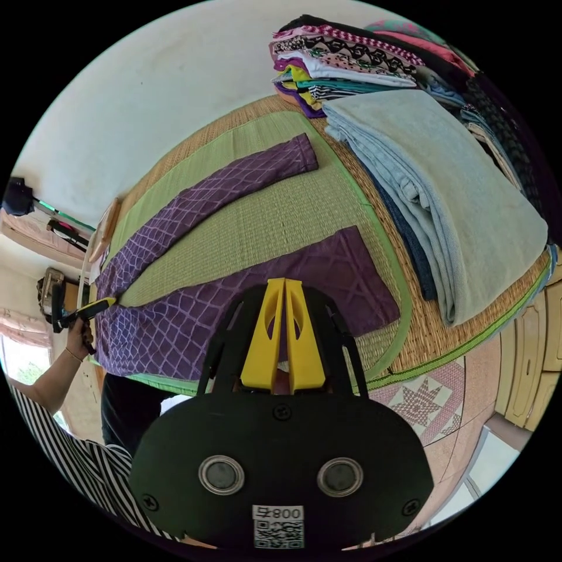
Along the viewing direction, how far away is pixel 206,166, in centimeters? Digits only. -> 39.1
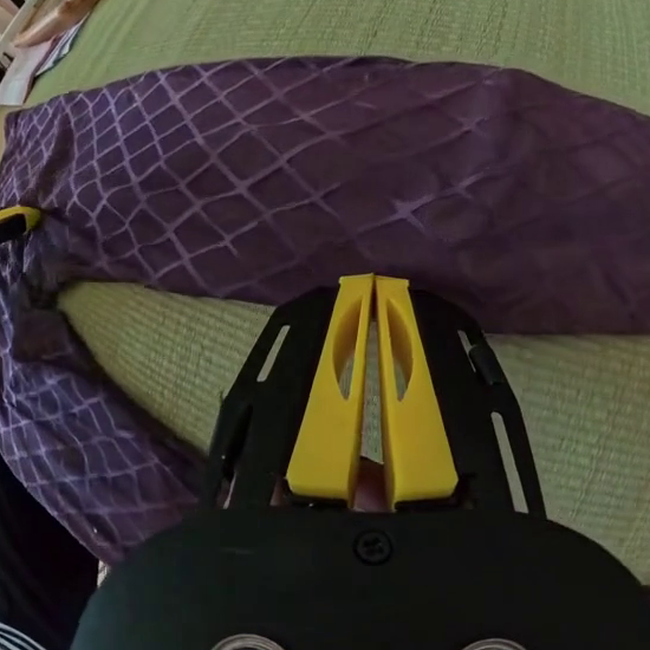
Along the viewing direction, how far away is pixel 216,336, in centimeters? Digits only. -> 21.7
